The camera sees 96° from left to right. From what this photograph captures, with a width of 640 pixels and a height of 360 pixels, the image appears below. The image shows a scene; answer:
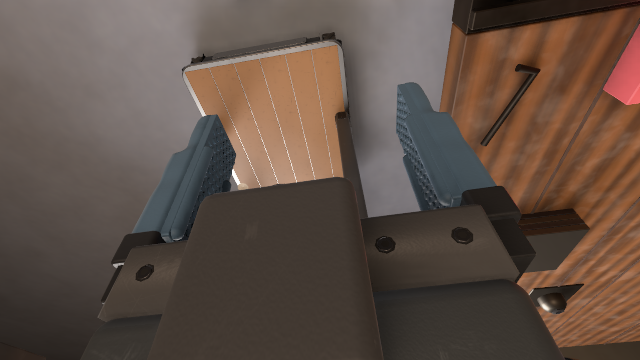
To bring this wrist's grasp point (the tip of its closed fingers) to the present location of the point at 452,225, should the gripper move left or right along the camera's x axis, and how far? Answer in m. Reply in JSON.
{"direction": "right", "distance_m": 0.037}

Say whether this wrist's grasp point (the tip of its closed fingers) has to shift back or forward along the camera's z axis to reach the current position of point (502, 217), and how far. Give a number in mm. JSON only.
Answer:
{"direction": "back", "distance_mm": 75}

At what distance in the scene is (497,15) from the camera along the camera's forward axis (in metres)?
0.323

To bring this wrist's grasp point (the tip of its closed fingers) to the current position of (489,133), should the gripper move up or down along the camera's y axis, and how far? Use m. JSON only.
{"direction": "up", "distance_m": 0.040}

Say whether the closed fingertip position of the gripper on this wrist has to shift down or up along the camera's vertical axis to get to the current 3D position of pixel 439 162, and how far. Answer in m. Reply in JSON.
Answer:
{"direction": "down", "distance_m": 0.025}

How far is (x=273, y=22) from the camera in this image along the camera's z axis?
1041 mm

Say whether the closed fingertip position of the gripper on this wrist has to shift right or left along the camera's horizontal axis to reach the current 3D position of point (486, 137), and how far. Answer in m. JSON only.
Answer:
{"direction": "right", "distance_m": 0.261}

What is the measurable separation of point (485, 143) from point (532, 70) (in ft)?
0.382

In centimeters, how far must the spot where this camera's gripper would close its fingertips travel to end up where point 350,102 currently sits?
117.1

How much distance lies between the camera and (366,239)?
7.1cm

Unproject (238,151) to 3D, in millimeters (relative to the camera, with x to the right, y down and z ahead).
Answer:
(-355, -124, 1266)

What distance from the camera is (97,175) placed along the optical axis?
1.523m

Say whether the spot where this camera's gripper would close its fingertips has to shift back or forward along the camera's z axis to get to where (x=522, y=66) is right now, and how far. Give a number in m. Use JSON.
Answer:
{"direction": "forward", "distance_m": 0.212}

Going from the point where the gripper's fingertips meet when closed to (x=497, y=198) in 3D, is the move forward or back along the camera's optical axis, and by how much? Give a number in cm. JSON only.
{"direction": "back", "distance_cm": 7.2}

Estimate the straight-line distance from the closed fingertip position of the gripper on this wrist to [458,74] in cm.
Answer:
31.4

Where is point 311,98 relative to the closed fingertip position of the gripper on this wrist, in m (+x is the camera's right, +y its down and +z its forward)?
(-0.027, -0.278, 0.946)

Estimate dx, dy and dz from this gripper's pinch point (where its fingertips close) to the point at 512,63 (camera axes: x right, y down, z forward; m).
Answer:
(0.252, -0.119, 0.217)

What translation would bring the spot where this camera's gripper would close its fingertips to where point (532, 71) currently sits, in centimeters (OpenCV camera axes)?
(27.6, -10.8, 21.5)
